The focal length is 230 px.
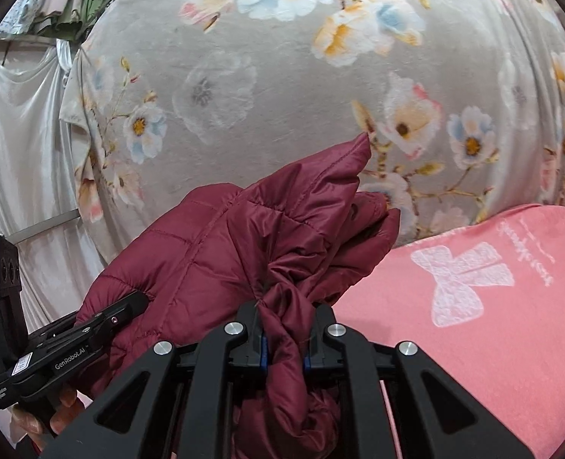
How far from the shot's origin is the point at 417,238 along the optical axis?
558 mm

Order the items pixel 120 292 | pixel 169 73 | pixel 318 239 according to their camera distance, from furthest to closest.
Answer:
pixel 169 73, pixel 120 292, pixel 318 239

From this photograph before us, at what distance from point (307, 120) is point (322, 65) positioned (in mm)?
127

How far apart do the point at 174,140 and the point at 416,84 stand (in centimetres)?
57.9

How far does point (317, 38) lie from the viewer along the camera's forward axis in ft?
1.176

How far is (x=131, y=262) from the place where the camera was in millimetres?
170

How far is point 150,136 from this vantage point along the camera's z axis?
1.651ft

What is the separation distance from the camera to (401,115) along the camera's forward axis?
415 millimetres

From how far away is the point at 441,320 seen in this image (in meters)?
0.317

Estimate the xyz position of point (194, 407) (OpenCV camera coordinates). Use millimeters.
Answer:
(-21, 43, 42)

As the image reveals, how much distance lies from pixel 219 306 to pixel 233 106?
45.4 centimetres

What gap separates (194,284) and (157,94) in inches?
22.00

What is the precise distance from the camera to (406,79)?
1.231 feet

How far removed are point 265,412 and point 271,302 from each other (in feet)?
0.153

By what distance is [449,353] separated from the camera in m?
0.254

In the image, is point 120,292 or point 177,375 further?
point 120,292

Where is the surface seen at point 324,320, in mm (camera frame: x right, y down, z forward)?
(16, 36, 86)

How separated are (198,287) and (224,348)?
0.050 m

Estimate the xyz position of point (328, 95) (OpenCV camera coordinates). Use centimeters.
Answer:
(9.4, -27.1, 41.4)

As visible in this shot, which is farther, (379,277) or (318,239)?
(379,277)

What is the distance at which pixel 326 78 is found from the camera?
397mm

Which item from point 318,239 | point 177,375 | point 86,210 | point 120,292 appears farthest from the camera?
point 86,210

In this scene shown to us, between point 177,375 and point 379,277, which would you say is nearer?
point 177,375
